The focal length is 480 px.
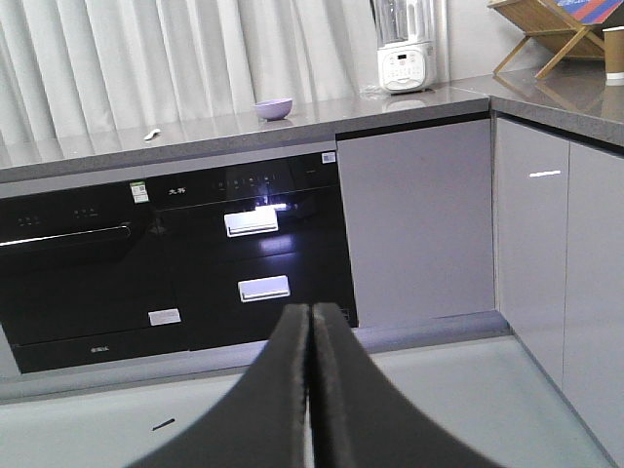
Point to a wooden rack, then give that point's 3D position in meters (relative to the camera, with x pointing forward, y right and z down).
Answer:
[546,34], at (1.726, 0.836, -0.656)

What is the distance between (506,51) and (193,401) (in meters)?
1.774

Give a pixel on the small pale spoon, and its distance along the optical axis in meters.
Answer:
(152, 136), 1.637 meters

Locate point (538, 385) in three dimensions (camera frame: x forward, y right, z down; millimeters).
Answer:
(1413, 661, 485)

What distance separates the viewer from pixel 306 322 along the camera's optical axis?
104 millimetres

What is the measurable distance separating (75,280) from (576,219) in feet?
4.734

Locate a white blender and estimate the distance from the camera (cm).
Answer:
(405,48), 170.4 cm

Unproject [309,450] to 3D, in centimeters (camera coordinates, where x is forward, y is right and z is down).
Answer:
(10.4, 0.0, 5.0)

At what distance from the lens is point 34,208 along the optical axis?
148.8cm

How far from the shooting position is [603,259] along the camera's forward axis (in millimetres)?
950

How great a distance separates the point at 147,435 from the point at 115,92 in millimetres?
1325

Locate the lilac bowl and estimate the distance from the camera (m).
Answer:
(272, 108), 1.565 m

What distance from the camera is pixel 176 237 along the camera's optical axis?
5.035ft

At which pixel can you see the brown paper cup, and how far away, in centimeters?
(614, 55), 124.3 centimeters

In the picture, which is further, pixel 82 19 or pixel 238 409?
pixel 82 19

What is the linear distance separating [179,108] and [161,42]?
0.265m

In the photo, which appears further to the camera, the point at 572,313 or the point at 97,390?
the point at 97,390

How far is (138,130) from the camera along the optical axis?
1.902 meters

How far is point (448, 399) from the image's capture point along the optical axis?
141.6cm

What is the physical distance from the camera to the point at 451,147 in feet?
4.755

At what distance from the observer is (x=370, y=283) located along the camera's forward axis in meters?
1.605

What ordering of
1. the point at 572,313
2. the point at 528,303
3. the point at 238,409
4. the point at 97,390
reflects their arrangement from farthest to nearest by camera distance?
the point at 97,390
the point at 528,303
the point at 572,313
the point at 238,409
